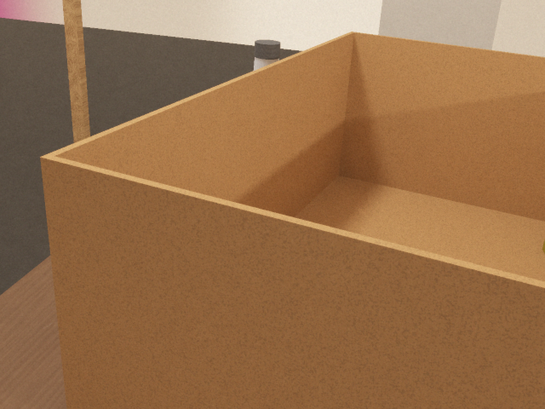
lens-to-point at (378,100) distance ... 908 mm
closer to camera (the point at (370,348) vs the point at (81,133)) ... the point at (370,348)
deeper of the point at (311,285) and the point at (317,206) ... the point at (317,206)
3D dist the point at (317,206) to the point at (390,29) ... 1156 mm
relative depth the point at (390,29) wrt the point at (167,250) ... 1484 mm
straight-line distance the point at (167,250) to the point at (370,348) ... 132 mm
